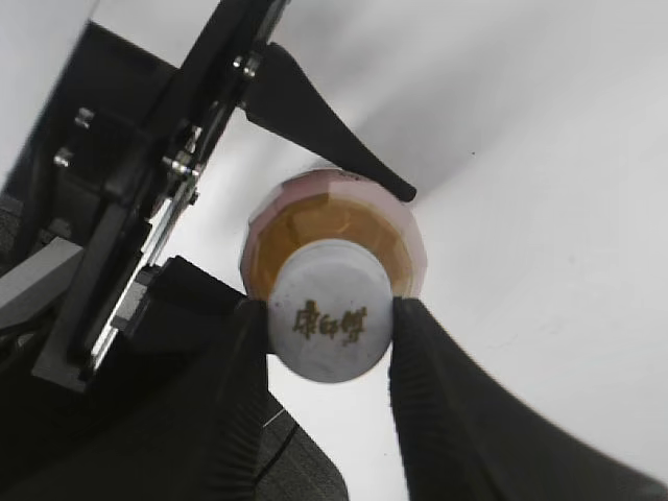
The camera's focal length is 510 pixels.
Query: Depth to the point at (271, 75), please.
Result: Somewhere near 15.5 cm.
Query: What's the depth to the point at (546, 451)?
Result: The depth is 6.5 cm.
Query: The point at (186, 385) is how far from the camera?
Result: Estimated at 8.2 cm.
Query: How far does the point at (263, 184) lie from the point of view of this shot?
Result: I'd say 32.8 cm.
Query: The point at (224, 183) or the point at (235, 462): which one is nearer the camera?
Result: The nearer one is the point at (235, 462).
